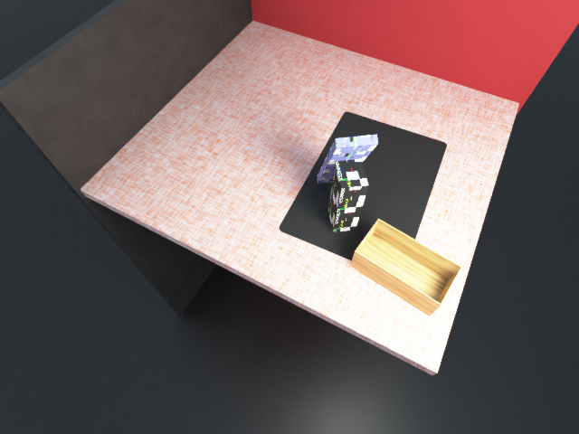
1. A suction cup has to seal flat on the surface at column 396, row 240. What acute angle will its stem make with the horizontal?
0°
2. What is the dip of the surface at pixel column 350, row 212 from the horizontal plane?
90°
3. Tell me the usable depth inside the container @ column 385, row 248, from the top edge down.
6.4 centimetres
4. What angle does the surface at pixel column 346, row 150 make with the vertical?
22°
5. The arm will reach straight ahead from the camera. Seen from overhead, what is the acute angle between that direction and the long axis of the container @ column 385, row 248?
53°
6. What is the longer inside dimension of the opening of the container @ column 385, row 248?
17.1 centimetres
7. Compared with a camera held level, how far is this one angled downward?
58°
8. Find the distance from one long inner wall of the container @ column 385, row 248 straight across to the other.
8.6 centimetres
